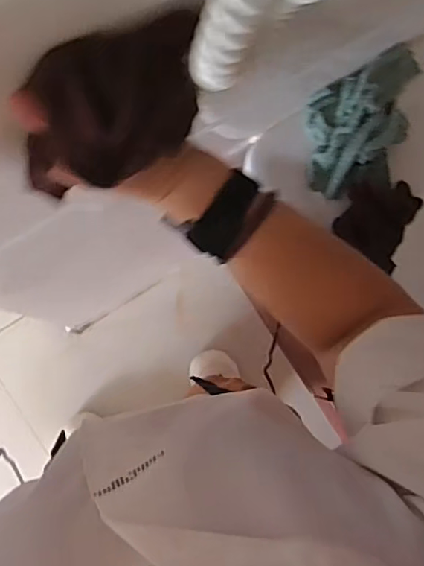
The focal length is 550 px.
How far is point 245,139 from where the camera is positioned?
68.1cm

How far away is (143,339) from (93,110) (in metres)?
1.196

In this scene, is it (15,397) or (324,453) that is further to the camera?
(15,397)

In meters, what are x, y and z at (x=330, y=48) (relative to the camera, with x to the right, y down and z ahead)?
(0.138, -0.270, 0.642)

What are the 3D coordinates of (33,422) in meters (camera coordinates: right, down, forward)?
(-0.459, 0.361, 1.425)

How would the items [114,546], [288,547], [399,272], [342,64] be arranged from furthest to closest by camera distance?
[399,272] > [342,64] > [114,546] > [288,547]

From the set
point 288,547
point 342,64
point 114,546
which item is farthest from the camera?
point 342,64

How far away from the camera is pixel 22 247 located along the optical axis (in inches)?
53.42

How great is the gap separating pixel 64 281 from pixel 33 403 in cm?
32.7

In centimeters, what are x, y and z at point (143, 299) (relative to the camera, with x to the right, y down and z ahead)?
(-18.0, 4.3, 145.5)

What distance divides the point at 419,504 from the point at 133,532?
13.7 cm

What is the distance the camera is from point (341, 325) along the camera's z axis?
41.0 cm

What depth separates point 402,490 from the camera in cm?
27.1

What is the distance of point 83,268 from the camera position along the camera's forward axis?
1401mm

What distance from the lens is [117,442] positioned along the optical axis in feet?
1.093

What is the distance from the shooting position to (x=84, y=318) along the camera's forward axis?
56.21 inches

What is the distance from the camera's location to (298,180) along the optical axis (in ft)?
2.262

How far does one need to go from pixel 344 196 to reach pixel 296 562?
0.539m

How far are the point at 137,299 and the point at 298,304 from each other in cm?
105.7

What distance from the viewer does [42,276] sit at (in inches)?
54.55

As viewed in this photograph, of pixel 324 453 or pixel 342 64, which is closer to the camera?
pixel 324 453

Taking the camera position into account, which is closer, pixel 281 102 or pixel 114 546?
pixel 114 546

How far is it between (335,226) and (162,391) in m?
0.925
